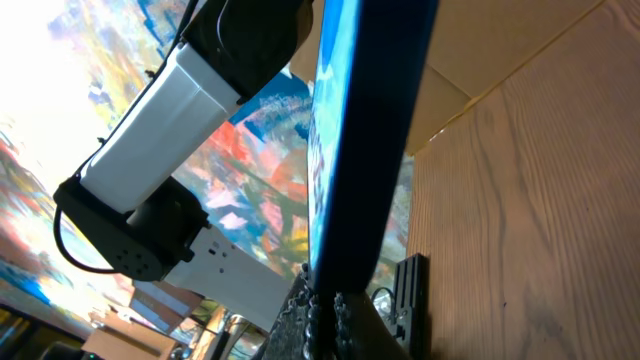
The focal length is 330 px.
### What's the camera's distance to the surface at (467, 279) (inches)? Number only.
18.5

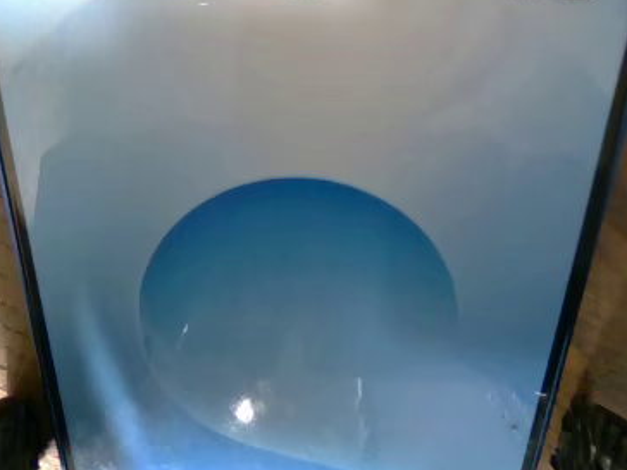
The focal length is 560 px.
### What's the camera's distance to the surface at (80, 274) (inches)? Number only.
3.0

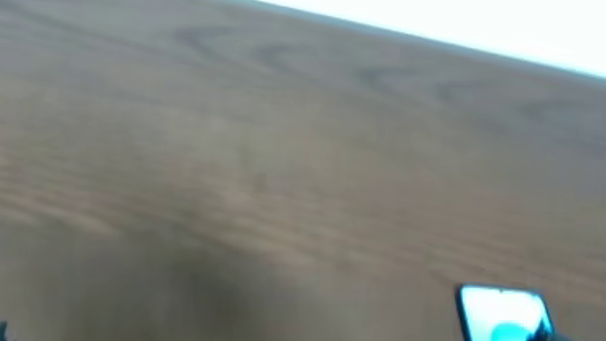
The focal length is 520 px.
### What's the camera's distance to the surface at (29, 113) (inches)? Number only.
16.7

